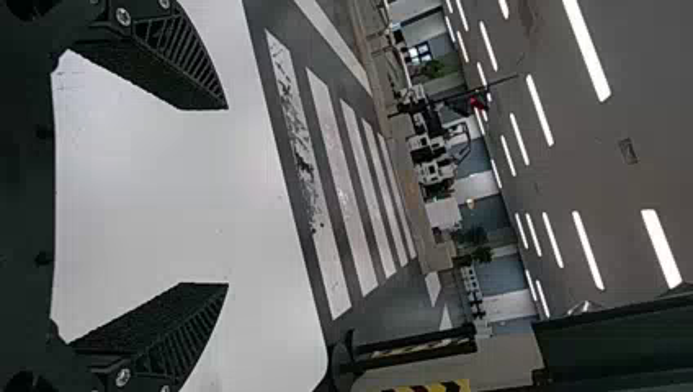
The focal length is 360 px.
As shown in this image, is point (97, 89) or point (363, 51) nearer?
point (97, 89)

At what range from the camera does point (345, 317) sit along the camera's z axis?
2657 millimetres

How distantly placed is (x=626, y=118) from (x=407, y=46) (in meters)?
12.913

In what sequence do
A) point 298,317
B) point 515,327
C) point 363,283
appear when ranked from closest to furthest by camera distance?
point 298,317, point 363,283, point 515,327

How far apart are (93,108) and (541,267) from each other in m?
11.294

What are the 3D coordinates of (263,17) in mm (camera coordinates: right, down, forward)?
(-698, -1407, 2799)

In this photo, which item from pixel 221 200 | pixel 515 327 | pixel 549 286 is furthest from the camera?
pixel 515 327

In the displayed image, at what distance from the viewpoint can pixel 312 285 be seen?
2.330 meters

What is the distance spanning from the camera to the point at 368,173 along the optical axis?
4.668m

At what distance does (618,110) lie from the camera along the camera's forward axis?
341.7 centimetres

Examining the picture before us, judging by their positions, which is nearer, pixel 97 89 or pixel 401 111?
pixel 97 89

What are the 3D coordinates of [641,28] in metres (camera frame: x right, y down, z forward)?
(2.271, -1.304, 2.767)

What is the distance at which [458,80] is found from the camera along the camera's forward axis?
1440.4cm

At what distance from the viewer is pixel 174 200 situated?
411 mm

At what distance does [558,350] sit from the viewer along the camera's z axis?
51.75 inches

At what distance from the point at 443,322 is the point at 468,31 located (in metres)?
8.379

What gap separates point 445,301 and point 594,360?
750.6cm

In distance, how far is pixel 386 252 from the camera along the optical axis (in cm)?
438.4

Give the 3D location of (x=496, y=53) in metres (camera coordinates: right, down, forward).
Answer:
(3.270, -3.218, 8.025)

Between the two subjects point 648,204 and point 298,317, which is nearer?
point 298,317

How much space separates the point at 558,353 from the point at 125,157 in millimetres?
1513

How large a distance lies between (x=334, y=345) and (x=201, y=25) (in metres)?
2.141

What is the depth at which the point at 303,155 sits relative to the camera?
2770 mm
